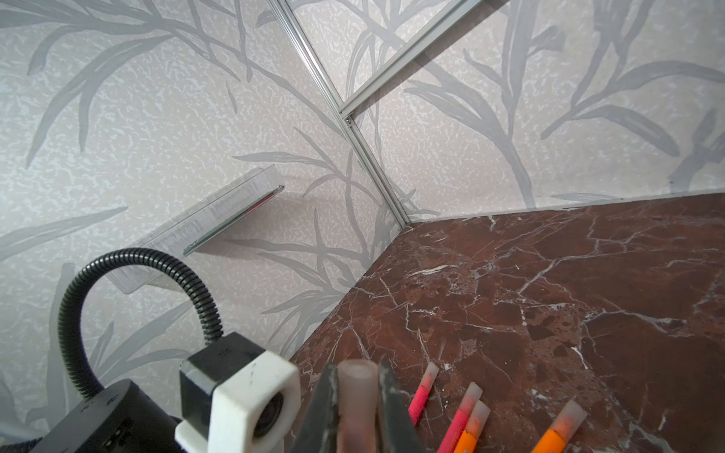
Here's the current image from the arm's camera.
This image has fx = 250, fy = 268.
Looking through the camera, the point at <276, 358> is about 12.1cm away.
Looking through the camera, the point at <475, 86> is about 50.5cm away.
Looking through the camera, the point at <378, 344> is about 48.5cm away.
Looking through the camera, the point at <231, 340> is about 13.0cm away.
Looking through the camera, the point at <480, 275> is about 47.3cm away.
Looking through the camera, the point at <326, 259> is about 75.9cm away.
